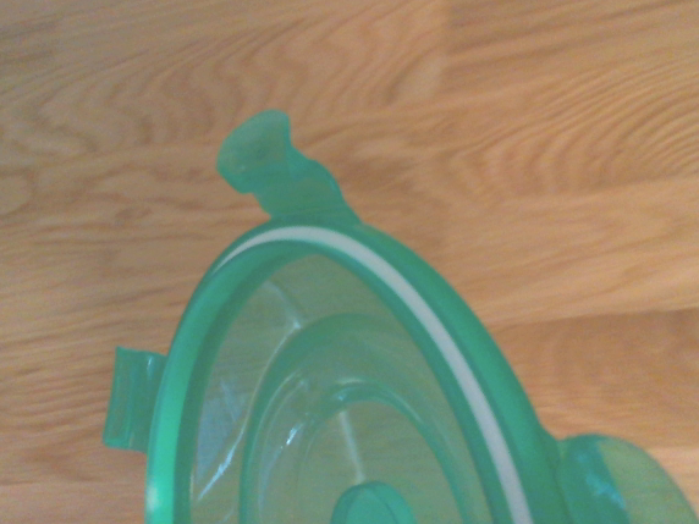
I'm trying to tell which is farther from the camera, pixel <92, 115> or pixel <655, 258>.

Pixel <92, 115>.

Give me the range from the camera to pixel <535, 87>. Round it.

32 cm.

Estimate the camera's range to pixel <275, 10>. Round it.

35 cm.

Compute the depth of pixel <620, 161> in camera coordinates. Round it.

30 cm.

